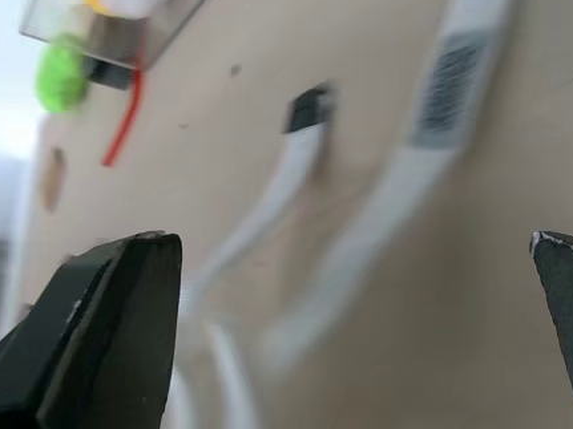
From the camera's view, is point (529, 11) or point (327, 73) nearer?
point (529, 11)

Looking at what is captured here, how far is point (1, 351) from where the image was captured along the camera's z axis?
62 millimetres

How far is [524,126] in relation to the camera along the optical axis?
133 millimetres

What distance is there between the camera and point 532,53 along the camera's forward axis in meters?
0.14

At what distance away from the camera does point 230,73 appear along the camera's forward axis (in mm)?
306

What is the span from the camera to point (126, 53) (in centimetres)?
47.6

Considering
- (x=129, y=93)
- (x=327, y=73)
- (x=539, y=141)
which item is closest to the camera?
(x=539, y=141)

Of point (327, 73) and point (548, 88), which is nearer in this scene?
point (548, 88)

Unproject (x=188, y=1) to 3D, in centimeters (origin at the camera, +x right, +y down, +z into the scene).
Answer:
(-7.6, -16.4, 40.2)

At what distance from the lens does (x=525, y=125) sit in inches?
5.22

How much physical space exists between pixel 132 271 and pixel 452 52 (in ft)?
0.40

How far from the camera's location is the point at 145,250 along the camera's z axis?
0.266 ft

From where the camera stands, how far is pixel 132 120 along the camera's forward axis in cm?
47.1

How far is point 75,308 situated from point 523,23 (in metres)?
0.13

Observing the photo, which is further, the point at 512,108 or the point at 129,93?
the point at 129,93

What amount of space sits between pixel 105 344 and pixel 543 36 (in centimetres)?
12.9

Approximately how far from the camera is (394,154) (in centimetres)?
16.7

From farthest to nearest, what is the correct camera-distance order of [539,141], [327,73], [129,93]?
[129,93] → [327,73] → [539,141]

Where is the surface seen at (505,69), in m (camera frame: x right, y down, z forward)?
(0.060, -0.040, 0.140)

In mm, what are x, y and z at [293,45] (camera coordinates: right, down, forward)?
(3, -80, 245)

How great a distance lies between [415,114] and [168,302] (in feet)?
0.34

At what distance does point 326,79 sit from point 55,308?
0.17 metres

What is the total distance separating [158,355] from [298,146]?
147 mm
